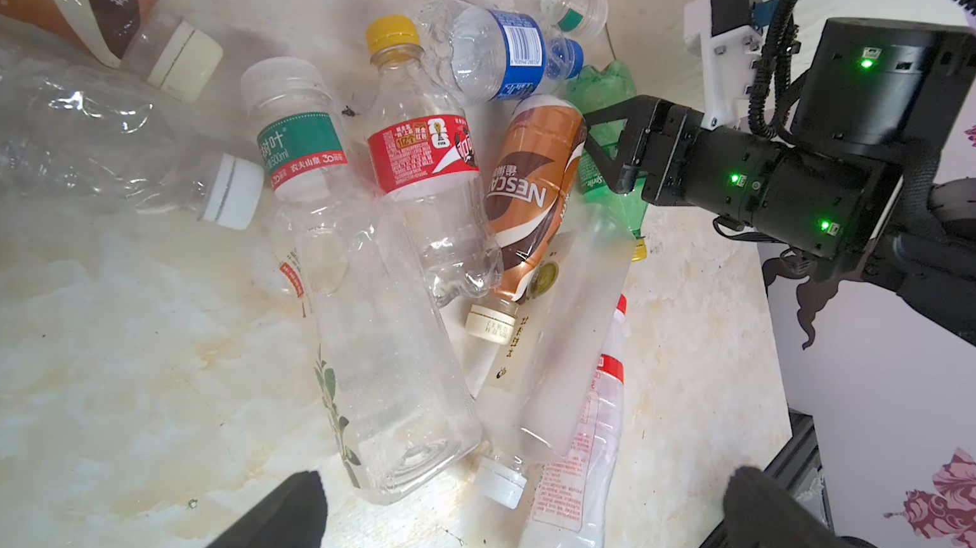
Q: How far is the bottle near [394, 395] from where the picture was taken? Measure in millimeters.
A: Maybe 191 mm.
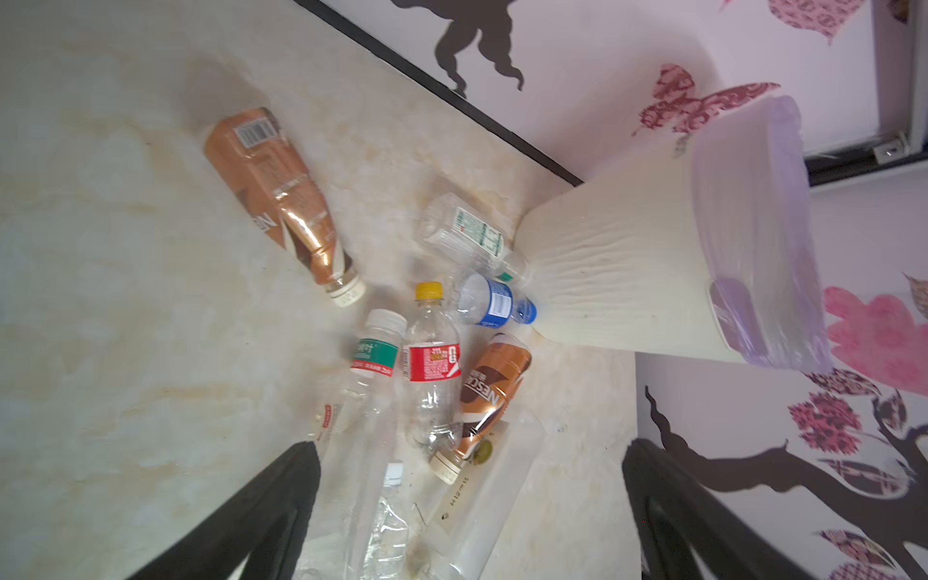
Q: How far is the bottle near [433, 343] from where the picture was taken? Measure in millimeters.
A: Maybe 324 mm.
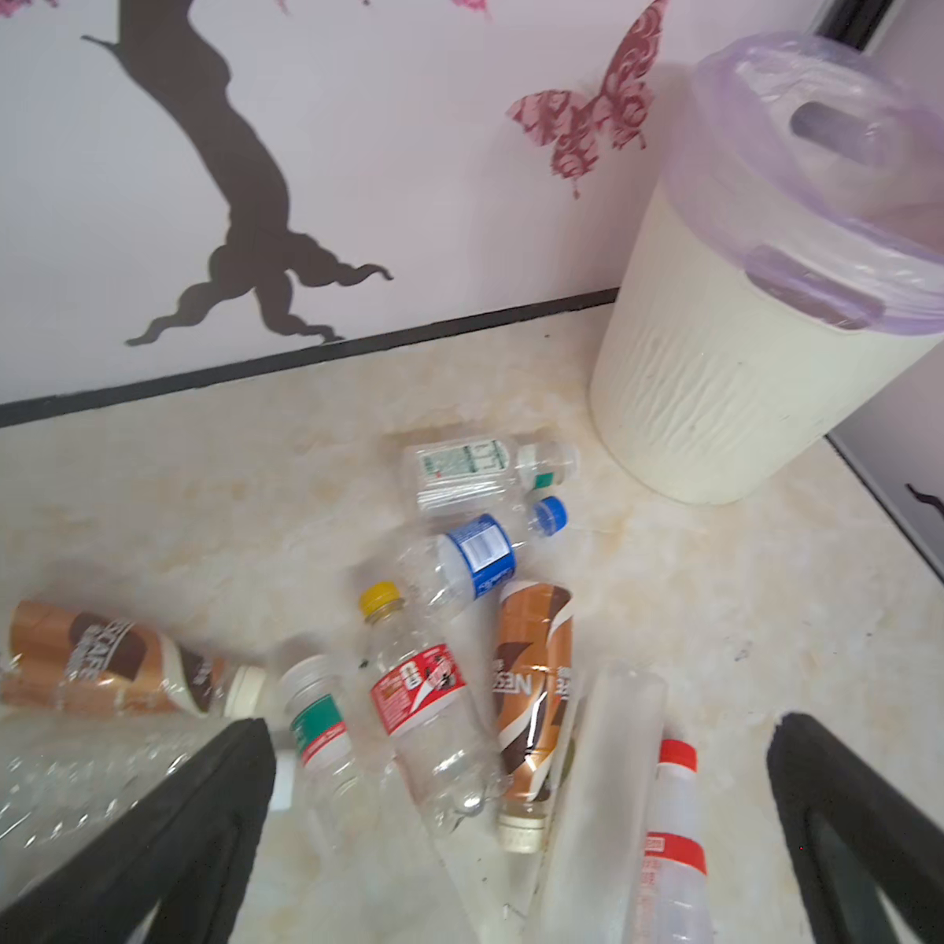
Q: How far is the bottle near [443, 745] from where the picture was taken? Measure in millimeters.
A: Maybe 341 mm.
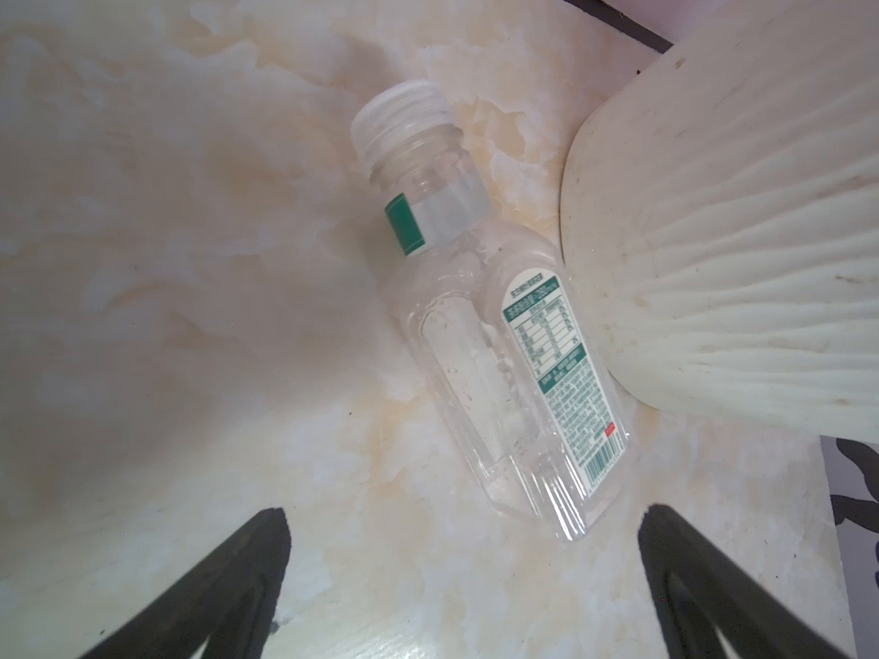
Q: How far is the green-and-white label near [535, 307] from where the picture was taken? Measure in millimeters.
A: Maybe 132 mm.
